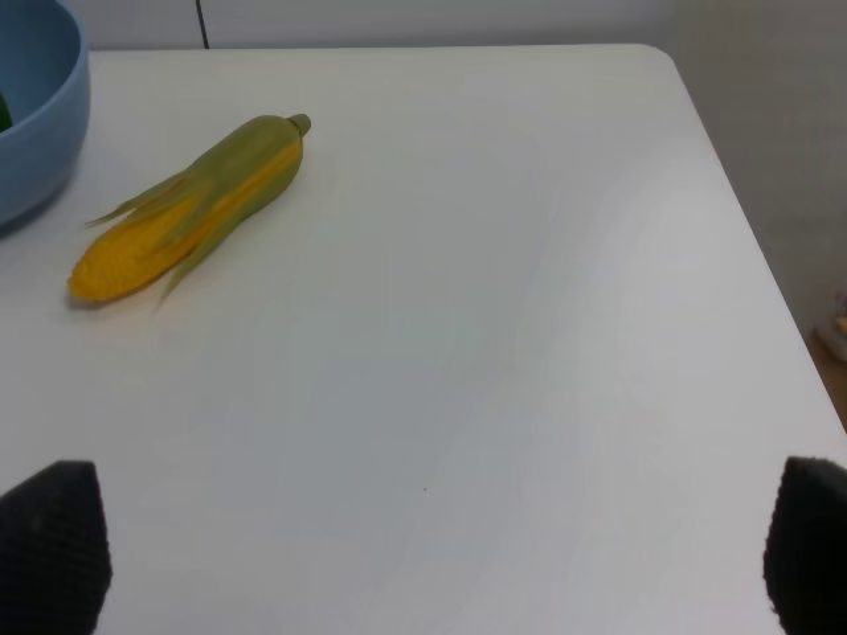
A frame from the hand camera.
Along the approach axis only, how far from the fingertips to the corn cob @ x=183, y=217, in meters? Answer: 0.356 meters
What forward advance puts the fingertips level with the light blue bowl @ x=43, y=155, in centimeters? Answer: 35.8 centimeters
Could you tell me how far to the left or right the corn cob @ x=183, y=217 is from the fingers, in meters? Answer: Left by 0.141 meters
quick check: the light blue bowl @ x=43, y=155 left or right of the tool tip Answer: Left
